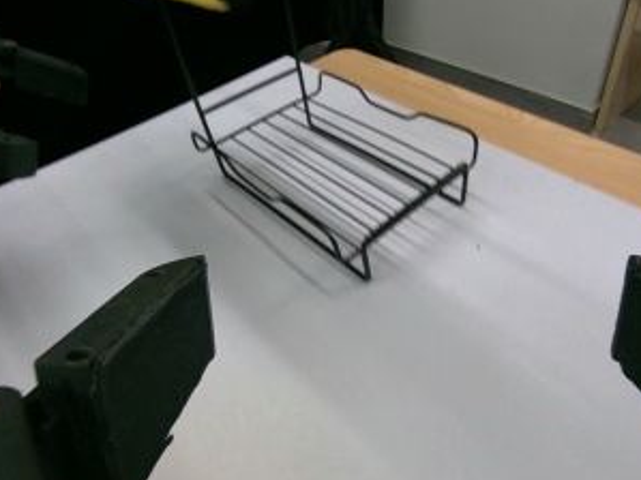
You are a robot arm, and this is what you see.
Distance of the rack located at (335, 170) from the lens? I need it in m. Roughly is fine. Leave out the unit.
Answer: 0.43
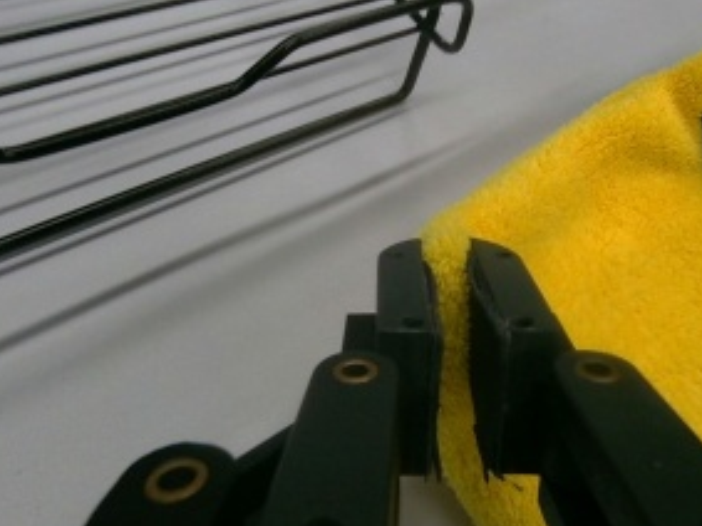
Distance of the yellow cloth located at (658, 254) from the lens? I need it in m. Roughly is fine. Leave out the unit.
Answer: 0.13
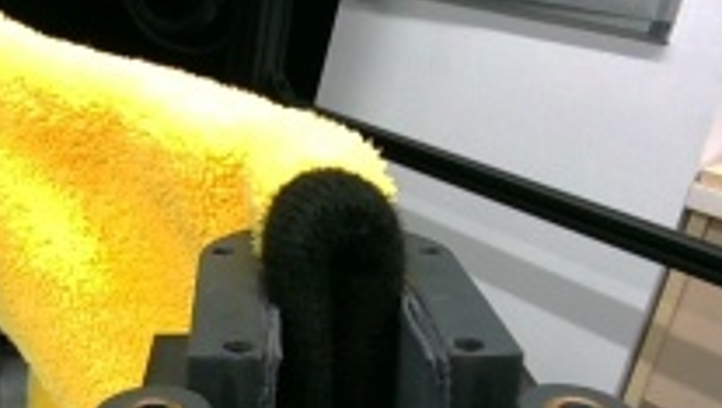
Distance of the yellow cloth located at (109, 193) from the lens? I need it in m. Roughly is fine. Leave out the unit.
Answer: 0.15
